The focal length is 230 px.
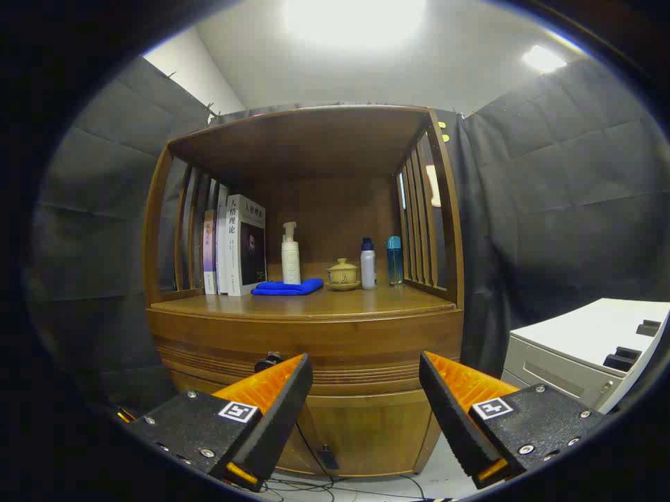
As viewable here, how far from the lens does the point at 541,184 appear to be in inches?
27.08

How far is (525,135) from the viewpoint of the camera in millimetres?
725

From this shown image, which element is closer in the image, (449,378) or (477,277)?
(449,378)

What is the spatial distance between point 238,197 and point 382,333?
47.0cm

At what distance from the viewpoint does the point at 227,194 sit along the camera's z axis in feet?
2.18

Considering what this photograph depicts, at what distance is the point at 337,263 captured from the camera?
2.162ft

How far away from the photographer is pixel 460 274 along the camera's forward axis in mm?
273

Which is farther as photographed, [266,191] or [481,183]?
[481,183]

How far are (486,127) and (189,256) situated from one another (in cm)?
164.1

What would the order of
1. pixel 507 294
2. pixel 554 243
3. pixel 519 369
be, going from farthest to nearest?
pixel 507 294
pixel 554 243
pixel 519 369

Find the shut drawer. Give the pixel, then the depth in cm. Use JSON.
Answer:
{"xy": [306, 346], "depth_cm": 28.1}

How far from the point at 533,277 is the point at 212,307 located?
45.77 inches

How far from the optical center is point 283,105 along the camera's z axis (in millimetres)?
1286

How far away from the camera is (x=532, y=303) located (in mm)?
719

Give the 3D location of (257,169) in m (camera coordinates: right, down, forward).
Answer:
(-0.219, -0.258, 0.576)

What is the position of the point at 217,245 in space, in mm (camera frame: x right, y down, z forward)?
(-294, -19, 518)

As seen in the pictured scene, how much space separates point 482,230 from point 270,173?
3.558ft

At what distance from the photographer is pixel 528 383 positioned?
0.877ft
